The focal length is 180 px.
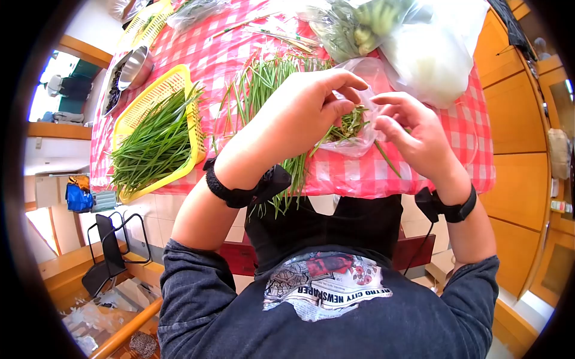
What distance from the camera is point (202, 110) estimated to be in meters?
0.349

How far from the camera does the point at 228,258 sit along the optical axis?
2.127 feet

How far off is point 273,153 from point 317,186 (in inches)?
7.02

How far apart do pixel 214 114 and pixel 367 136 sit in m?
0.322

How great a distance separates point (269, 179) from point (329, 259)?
21.9 centimetres

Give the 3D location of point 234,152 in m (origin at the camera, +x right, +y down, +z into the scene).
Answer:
(-0.075, -0.027, 0.181)

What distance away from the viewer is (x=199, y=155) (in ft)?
1.062

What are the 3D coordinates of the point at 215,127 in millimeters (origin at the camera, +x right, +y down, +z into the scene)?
(-193, -109, 351)

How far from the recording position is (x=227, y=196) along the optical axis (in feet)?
0.656

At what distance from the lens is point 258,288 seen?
258mm

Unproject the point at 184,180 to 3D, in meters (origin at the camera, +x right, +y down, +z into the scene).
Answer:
(-0.287, 0.005, 0.365)

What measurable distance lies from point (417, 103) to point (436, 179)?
0.343 ft

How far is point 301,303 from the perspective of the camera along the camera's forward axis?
0.727 ft

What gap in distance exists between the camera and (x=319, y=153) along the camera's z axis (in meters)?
0.345

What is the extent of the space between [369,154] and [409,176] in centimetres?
9.9

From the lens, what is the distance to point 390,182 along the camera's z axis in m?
0.345

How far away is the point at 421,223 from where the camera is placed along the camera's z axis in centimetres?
106.8
